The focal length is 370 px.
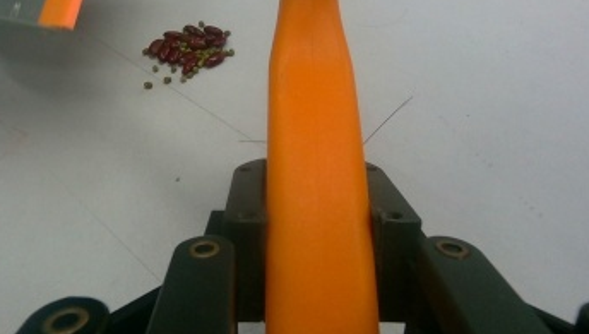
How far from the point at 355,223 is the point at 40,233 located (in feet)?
0.595

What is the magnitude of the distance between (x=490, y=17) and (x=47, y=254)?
336mm

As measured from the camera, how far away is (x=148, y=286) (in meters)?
0.171

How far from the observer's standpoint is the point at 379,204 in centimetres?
8.4

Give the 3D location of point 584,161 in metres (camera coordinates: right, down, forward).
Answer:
(0.162, -0.003, 0.217)

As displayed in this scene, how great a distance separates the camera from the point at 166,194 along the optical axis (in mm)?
200

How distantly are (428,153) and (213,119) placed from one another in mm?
131

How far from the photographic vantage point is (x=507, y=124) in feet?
0.761

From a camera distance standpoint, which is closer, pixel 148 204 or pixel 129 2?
pixel 148 204

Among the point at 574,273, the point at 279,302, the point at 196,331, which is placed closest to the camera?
the point at 196,331

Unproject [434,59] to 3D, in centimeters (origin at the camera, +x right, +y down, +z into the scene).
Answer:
(9.7, -7.5, 26.5)

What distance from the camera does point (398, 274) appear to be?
8.0cm

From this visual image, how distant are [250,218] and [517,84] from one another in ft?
0.791

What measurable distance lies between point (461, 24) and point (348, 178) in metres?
0.255

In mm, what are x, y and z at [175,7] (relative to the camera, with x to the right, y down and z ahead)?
(-98, -130, 299)

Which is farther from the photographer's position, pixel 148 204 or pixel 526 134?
pixel 526 134

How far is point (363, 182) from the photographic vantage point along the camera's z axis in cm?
8.8

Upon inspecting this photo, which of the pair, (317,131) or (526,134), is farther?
(526,134)

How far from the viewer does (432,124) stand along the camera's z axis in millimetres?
231

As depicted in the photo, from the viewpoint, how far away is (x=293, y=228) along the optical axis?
0.081 m

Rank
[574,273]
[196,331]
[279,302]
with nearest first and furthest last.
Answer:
[196,331] < [279,302] < [574,273]

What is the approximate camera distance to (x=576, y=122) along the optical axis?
0.767ft

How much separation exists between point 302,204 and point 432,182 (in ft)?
0.472
